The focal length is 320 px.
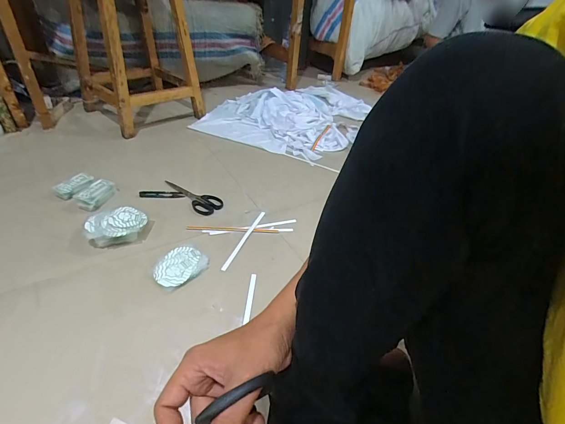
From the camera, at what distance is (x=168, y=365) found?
51.8 cm

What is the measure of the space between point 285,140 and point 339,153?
196 millimetres

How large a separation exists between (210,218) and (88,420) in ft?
1.479

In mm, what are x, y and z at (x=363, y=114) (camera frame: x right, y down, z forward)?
(366, -440, 1459)

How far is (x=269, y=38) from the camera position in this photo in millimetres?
1498

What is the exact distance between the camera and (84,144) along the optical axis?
0.990 meters

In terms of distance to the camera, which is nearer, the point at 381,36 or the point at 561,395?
the point at 561,395

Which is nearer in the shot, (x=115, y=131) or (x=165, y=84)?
(x=115, y=131)

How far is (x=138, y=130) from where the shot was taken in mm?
1025

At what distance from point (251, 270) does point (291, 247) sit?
0.119 metres

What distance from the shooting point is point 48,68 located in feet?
3.579

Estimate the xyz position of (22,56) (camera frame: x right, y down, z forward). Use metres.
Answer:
(-0.706, -0.423, 0.876)

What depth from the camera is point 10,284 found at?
1.964 ft

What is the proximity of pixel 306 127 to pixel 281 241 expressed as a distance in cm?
60.9

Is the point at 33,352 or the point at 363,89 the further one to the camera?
the point at 363,89

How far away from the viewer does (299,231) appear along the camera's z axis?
2.642 feet

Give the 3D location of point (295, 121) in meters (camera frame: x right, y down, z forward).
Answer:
(0.051, -0.346, 1.234)

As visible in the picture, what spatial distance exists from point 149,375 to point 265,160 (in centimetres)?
71.8

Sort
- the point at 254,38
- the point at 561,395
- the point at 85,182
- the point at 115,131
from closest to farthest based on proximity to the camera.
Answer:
1. the point at 561,395
2. the point at 85,182
3. the point at 115,131
4. the point at 254,38

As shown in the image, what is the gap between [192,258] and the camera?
67.8cm

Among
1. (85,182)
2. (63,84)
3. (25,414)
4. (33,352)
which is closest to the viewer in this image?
(25,414)

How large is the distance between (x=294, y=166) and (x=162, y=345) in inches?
26.76

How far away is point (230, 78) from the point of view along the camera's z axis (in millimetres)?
1437
